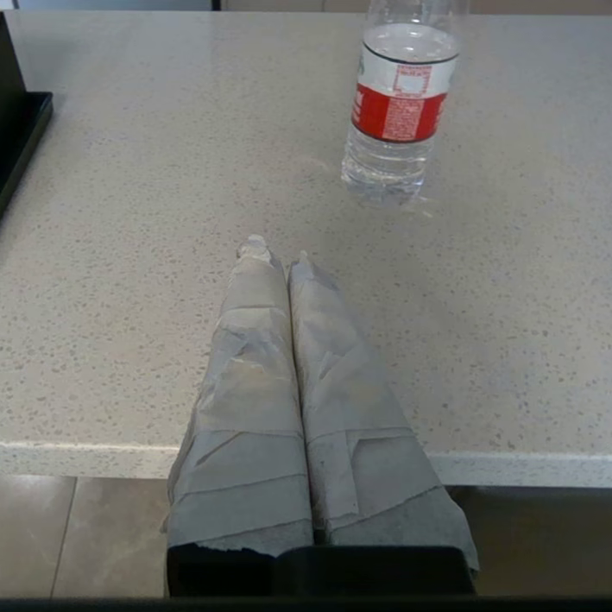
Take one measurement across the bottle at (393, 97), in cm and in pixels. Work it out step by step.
Physical span ≈ 6.2 cm
Endpoints: (356, 91), (441, 106)
Span in the image = √((441 − 356)² + (106 − 91)²) = 86 px
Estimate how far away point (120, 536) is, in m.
1.075
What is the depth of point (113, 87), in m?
0.555
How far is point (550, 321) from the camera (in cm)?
36.9
